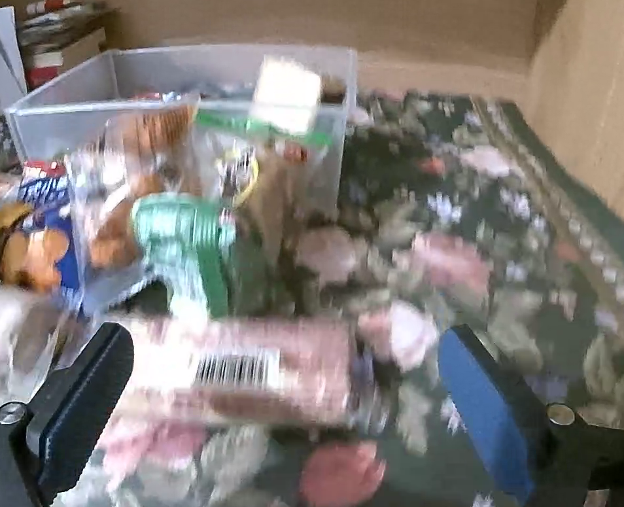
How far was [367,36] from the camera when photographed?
39.4cm

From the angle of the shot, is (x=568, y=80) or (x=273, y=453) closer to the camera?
(x=273, y=453)

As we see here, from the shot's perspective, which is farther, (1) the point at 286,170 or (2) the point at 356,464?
(1) the point at 286,170

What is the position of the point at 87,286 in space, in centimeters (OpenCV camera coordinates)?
(-10.0, 1.6, 16.2)

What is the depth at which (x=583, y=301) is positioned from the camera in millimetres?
190

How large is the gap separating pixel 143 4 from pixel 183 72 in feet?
0.46

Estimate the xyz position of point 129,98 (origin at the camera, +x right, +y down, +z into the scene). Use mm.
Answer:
(-190, -161, 372)

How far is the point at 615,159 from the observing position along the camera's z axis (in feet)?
0.78

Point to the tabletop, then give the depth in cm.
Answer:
(523, 235), 23.9 cm

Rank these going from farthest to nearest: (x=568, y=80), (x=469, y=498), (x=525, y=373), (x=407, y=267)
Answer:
(x=568, y=80) > (x=407, y=267) > (x=525, y=373) > (x=469, y=498)

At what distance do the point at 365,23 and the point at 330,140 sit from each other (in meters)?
0.25

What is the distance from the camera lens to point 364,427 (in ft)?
0.45

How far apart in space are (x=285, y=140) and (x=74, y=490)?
184 mm

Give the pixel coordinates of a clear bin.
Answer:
[177,97]

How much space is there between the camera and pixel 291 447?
0.13 m

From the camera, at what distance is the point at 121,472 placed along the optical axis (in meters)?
0.12

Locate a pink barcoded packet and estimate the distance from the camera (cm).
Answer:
(242, 372), 13.3 cm

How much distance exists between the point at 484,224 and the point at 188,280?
7.54 inches

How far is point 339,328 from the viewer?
0.15m

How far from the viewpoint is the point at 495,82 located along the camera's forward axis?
40.5 cm
